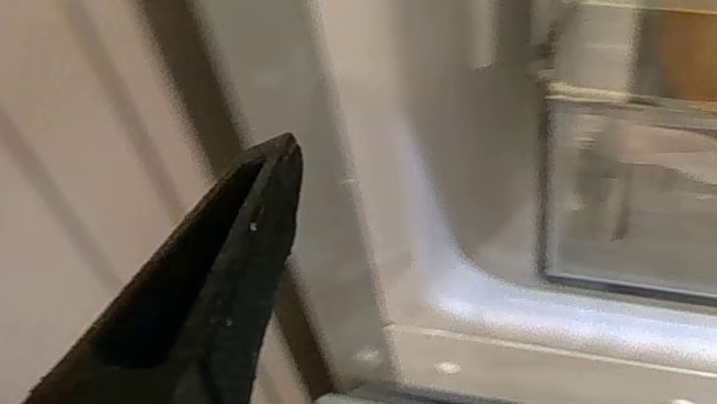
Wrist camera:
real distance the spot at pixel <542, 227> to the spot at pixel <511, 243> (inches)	0.5
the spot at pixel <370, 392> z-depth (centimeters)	27.6
